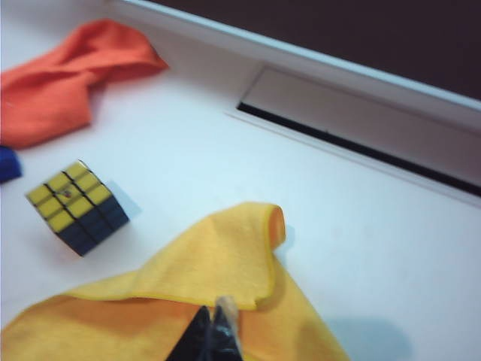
**Question:** lateral delta fingertips to the yellow rag near (131,316)
Measure in m. Tell me briefly.
**Answer:** 0.094 m to the left.

**Question:** How far ahead of your fingertips is the orange cloth near (43,90), counting only the way the gripper faces? Measure in m. Tell me briefly.
**Answer:** The orange cloth near (43,90) is 0.357 m ahead.

**Question:** Operator check: the orange cloth near (43,90) left or right of TCP? Tell me briefly.
**Answer:** Left!

**Question:** Point the gripper at the yellow rag near (131,316): going by the camera picture, up or down? Tell me briefly.
**Answer:** It has to go down to point at the yellow rag near (131,316).

**Question:** if the hand moves 0.21 m straight ahead, does it still fall short of the yellow rag near (131,316)
**Answer:** No.

